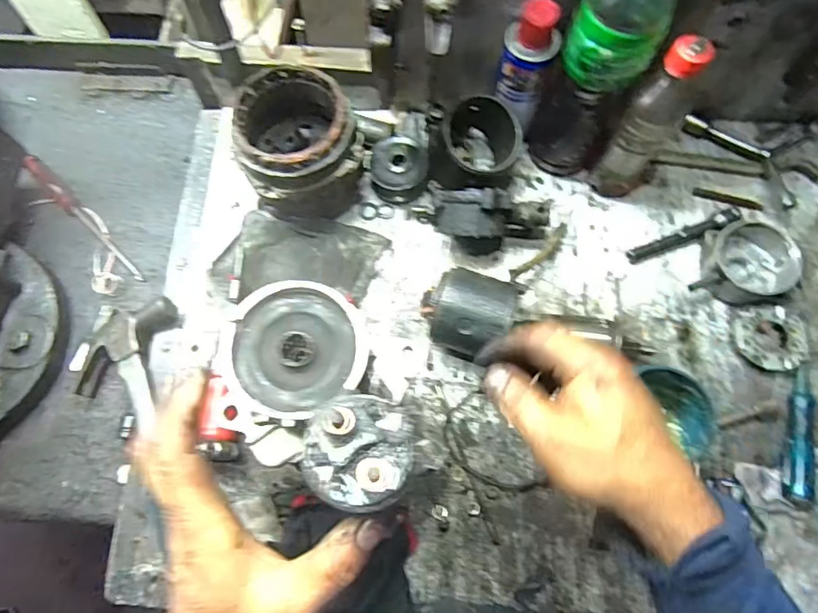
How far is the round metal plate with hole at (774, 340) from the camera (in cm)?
54.4
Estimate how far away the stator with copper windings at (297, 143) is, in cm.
57.4
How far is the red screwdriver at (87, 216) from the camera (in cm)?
65.8
